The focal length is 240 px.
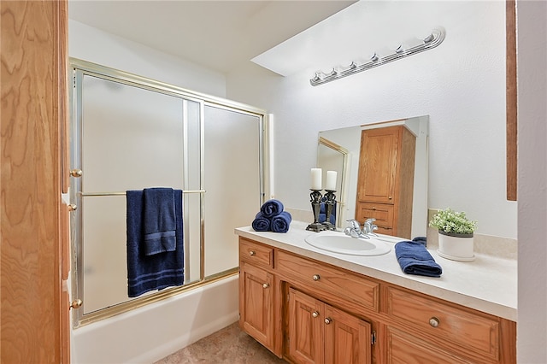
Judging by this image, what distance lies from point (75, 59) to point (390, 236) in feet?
7.02

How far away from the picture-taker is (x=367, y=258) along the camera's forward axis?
1.20 metres

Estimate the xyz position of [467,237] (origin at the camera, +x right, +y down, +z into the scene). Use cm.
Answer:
(92, 26, 115)

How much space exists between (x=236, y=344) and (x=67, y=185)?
5.53 ft

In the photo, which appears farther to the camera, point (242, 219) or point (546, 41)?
point (242, 219)

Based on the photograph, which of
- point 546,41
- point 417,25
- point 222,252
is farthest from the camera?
point 222,252

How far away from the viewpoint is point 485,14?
1.24 meters

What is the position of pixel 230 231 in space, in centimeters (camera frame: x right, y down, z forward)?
(-42, 49, 238)

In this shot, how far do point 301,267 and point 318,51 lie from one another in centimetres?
153

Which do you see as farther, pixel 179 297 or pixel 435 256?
pixel 179 297

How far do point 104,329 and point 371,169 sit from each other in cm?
199

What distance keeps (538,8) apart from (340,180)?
145 cm

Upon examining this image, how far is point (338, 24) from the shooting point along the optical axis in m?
1.49

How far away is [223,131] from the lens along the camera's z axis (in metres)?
2.30

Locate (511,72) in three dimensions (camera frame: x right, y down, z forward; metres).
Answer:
(0.78, -0.36, 0.80)

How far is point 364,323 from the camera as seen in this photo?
112cm

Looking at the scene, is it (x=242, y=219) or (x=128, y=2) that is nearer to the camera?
(x=128, y=2)

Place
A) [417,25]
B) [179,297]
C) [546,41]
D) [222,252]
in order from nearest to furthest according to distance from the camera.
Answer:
[546,41]
[417,25]
[179,297]
[222,252]

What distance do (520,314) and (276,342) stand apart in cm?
139

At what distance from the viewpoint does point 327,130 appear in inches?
76.6

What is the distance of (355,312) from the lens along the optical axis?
116 centimetres

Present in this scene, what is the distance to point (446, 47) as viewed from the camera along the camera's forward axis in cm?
137

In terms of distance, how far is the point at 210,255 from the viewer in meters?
2.22
